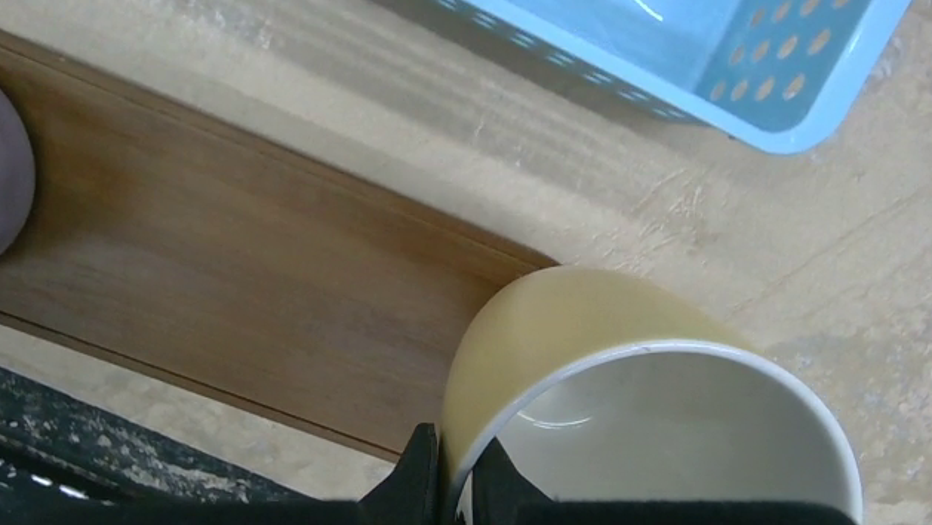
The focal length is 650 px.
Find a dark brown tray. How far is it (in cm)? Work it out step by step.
Position in the image: (214, 260)
Edge pixels: (120, 364), (218, 121)
Span in pixels = √((218 − 120)² + (364 − 121)²) = 262 px
True span ≈ 10.2 cm
Depth = focal length × true span ÷ span in pixels = 650 × 10.2 ÷ 262 = 25.3 cm
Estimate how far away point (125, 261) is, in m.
0.237
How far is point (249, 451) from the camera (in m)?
0.286
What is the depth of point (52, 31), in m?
0.241
